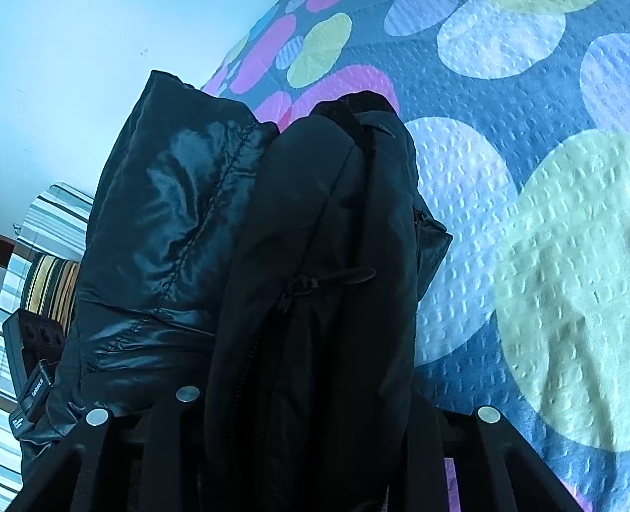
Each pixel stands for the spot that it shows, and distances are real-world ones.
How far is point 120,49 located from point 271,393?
854 millimetres

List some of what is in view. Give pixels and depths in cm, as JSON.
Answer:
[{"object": "striped cloth", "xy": [48, 244], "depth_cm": 86.6}, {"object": "jacket", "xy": [320, 274], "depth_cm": 8.3}]

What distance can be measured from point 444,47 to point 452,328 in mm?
161

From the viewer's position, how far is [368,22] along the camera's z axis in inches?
8.49

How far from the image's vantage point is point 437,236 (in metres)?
0.115

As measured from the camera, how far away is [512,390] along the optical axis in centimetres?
7.9

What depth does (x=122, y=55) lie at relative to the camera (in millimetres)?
544

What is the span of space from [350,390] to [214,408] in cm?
3.6

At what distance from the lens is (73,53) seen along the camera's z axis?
0.488 meters

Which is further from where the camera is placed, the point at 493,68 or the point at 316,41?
the point at 316,41

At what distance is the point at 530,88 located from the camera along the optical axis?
0.098m

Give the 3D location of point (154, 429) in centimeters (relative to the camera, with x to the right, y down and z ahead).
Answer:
(-4.0, 4.5, 6.2)

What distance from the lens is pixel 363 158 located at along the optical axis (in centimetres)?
9.7

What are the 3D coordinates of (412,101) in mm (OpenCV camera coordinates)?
(57, -88, 155)

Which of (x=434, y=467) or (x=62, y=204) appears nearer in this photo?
(x=434, y=467)

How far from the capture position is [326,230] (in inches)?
3.45

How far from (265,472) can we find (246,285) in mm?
52
